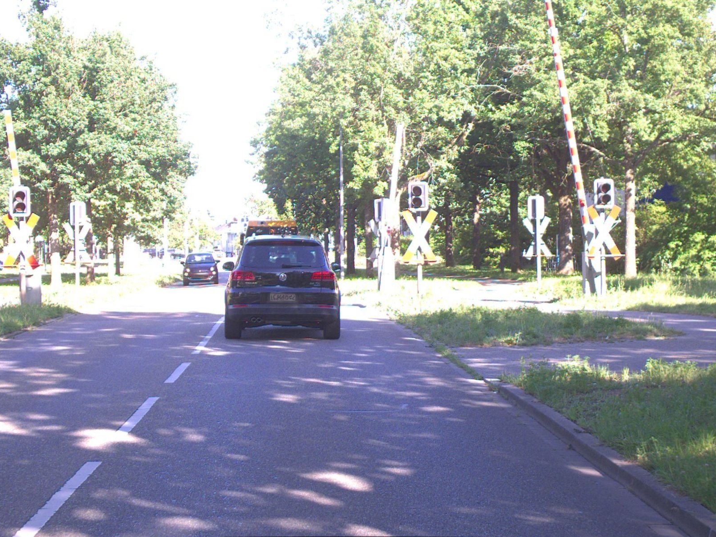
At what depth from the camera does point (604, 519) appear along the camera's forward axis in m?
8.74

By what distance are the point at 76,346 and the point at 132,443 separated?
12.3 m

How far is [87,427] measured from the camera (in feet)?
42.5

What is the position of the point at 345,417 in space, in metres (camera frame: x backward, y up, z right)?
(-13.61, -1.32, -0.11)

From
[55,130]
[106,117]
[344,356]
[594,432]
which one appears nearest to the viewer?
[594,432]

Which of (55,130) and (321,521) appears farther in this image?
(55,130)

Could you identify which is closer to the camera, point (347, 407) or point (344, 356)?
point (347, 407)

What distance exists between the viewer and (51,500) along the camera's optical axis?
913cm

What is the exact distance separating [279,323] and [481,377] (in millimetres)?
6383

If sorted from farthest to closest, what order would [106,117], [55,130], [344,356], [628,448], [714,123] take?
[106,117]
[55,130]
[714,123]
[344,356]
[628,448]

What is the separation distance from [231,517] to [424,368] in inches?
409

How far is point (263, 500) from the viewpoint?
9.30 meters

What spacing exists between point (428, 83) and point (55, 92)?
1426 cm

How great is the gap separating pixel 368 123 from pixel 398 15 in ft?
13.9

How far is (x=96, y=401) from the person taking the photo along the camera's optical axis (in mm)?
15045

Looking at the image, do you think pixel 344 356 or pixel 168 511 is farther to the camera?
pixel 344 356

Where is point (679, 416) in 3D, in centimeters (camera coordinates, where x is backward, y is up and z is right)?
(-1133, -108, 237)

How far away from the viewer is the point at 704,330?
2463 cm

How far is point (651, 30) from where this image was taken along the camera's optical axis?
48284 mm

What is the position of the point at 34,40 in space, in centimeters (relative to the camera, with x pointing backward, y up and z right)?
(-5240, 774, -1110)

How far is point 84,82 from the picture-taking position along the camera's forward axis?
2060 inches

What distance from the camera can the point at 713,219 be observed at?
5543 centimetres

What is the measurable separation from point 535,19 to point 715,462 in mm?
45193
